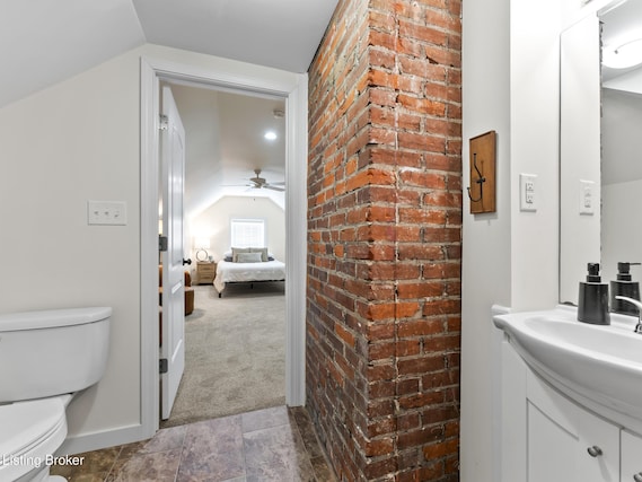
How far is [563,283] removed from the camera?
3.36 ft

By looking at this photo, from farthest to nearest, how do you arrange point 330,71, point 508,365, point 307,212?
point 307,212
point 330,71
point 508,365

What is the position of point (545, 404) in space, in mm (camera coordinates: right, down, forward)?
(647, 472, 851)

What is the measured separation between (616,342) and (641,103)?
749mm

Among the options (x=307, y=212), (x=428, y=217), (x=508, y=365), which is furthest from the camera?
(x=307, y=212)

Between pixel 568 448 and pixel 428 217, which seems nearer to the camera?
pixel 568 448

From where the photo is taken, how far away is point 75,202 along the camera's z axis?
4.93 ft

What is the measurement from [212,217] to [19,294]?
6303 mm

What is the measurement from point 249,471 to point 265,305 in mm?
3458

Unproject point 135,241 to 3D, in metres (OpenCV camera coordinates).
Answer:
(-1.02, 0.00, 1.59)

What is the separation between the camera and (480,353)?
1.08 metres

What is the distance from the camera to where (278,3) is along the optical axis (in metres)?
1.35

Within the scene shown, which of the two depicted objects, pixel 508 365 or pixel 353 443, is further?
pixel 353 443

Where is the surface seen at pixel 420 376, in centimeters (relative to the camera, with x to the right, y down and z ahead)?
(38, 52, 112)

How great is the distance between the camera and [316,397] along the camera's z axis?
1.66m

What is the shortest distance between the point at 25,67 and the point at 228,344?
8.45 ft

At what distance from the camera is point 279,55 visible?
1.73 meters

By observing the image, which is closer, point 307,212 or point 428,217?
point 428,217

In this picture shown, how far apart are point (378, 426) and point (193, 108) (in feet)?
9.01

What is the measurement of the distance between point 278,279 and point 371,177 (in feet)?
15.8

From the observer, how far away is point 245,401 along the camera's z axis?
1.99 metres

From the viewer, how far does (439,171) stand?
1153mm

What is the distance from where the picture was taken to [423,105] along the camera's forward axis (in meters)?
1.13
